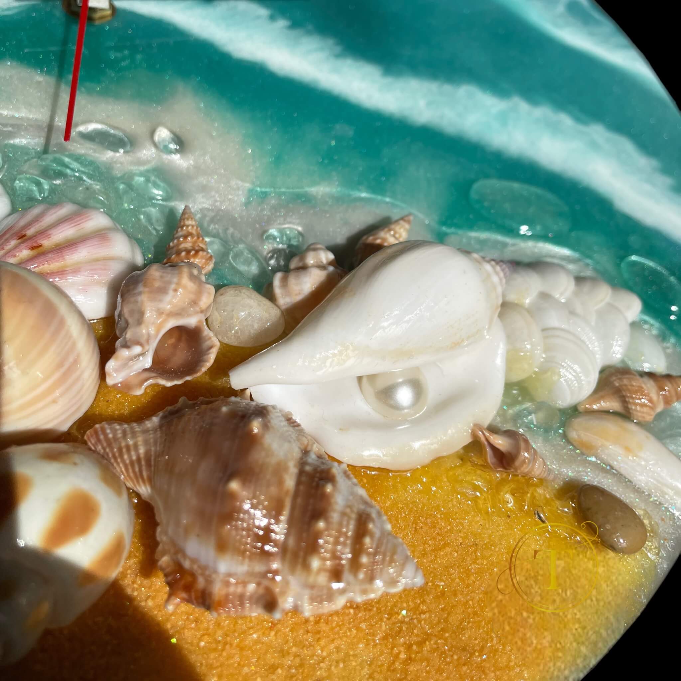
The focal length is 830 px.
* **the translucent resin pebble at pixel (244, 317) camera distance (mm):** 168
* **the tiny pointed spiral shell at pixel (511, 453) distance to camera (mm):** 168
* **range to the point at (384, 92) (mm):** 193
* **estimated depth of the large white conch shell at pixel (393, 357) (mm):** 162
